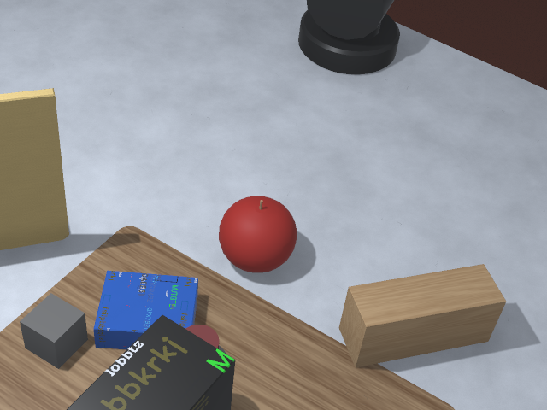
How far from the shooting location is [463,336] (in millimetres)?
740

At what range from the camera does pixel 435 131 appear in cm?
98.0

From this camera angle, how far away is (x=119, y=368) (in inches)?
20.56

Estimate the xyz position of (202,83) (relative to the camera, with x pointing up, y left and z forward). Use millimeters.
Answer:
(148, 87, 1007)

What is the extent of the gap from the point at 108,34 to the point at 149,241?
370 mm

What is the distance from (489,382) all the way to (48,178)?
42.7 cm

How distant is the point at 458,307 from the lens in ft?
2.324

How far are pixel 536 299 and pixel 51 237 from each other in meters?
0.473

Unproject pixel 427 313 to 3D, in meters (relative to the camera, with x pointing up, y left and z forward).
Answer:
(-0.092, -0.131, 0.701)

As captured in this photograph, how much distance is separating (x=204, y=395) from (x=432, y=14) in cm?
220.0

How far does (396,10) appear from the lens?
2531mm

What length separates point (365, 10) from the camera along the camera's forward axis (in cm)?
98.5

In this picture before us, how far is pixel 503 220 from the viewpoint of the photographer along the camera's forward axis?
879 millimetres

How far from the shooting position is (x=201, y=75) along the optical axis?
3.339 feet
